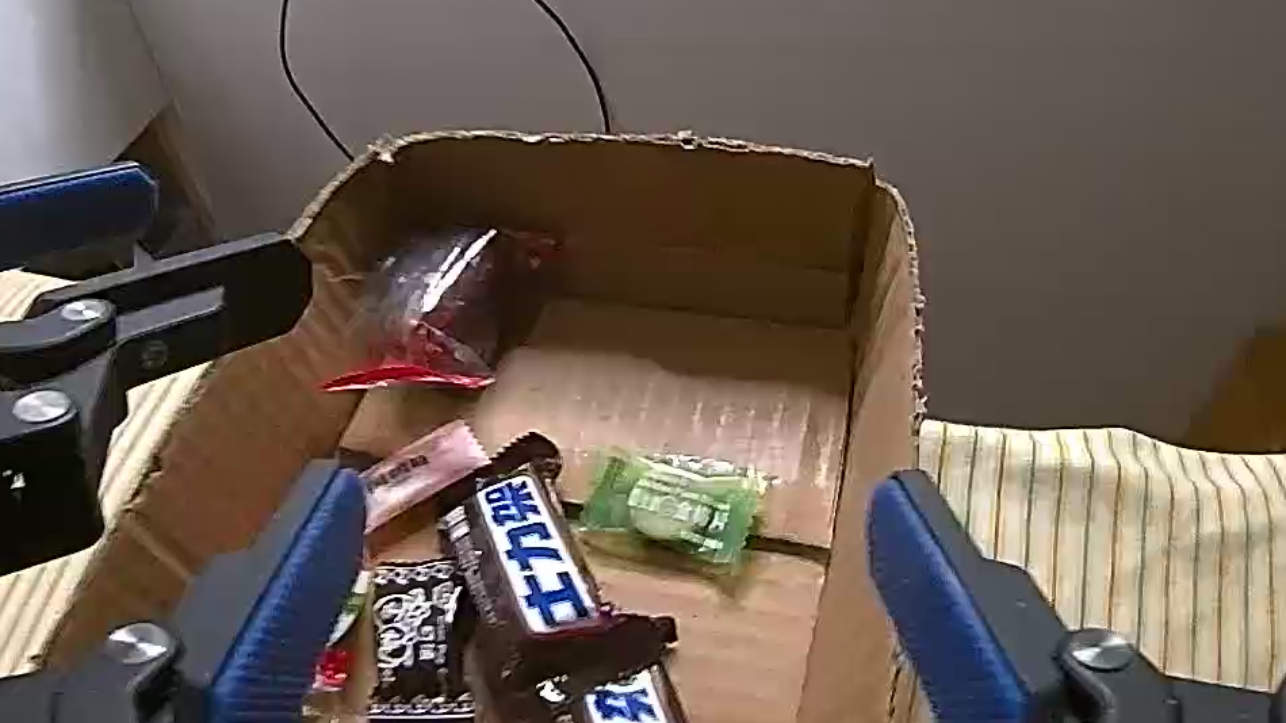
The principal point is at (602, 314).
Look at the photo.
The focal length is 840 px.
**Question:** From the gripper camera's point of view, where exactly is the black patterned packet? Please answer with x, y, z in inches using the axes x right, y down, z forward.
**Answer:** [-1.9, 3.9, 7.6]

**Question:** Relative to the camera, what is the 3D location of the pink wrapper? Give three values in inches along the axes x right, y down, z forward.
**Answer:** [-2.1, 2.4, 9.3]

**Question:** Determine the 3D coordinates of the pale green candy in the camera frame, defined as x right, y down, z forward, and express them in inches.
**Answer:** [0.7, 2.6, 8.6]

